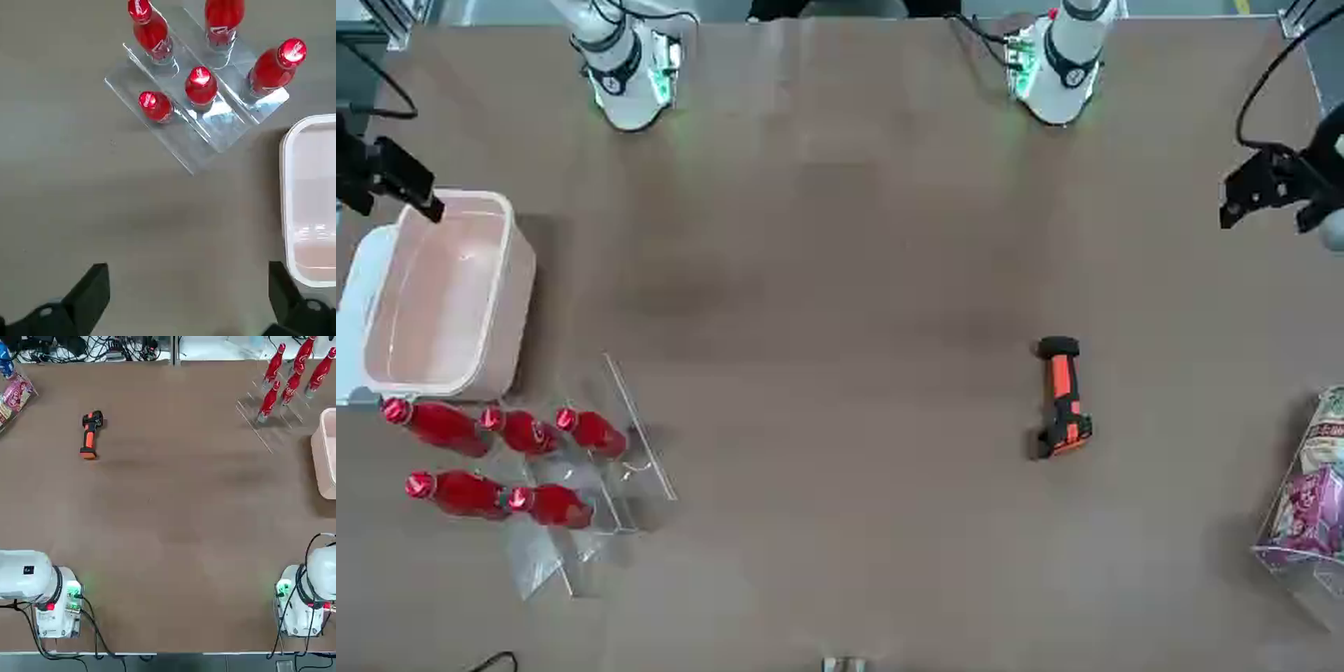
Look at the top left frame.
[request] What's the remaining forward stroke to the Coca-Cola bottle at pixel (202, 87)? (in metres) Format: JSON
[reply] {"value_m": 0.218}
